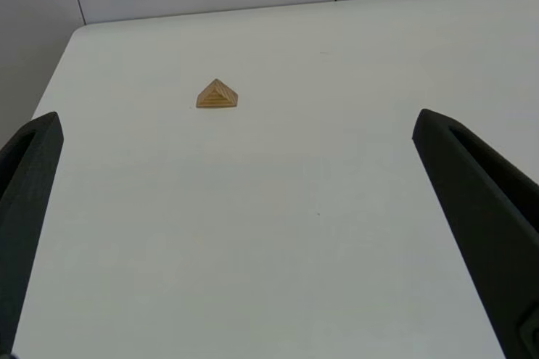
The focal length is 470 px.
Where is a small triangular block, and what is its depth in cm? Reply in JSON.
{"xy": [218, 96], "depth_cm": 53.9}
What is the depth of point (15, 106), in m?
0.867
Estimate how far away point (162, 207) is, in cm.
43.2
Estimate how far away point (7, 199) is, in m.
0.087
